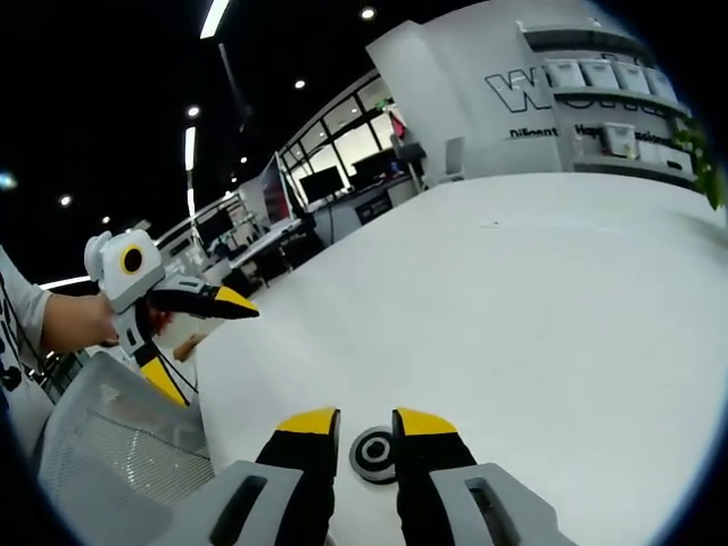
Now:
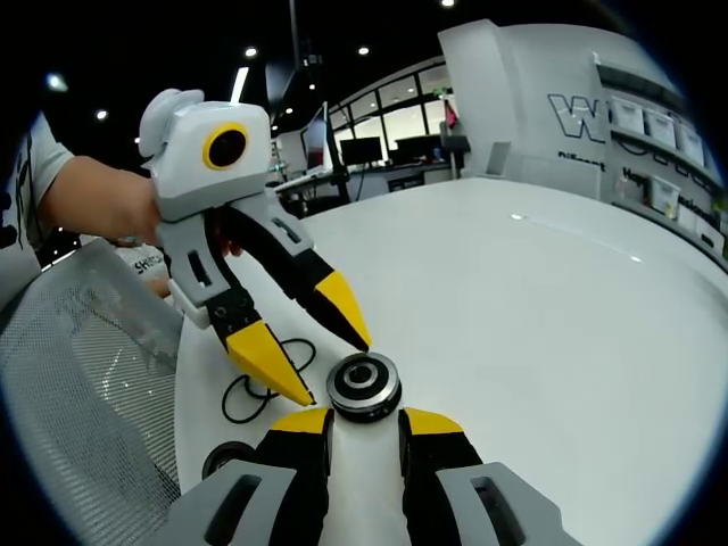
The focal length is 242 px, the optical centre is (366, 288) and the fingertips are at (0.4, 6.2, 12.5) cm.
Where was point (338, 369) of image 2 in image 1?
[357, 444]
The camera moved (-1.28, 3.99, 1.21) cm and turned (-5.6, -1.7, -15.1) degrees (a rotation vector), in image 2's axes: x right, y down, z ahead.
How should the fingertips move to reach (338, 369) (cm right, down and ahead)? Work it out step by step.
Match in image 1: (357, 444)
Lens distortion: too large to triangulate
Depth ≈ 13.7 cm
Right of the camera ≈ -1.7 cm
Down from the camera ≈ 4.7 cm
Offset = (right, down, depth) - fingertips = (-1.7, 4.7, 13.7) - (0.4, 6.2, 12.5) = (-2.1, -1.5, 1.2) cm
Between the fingers? maybe
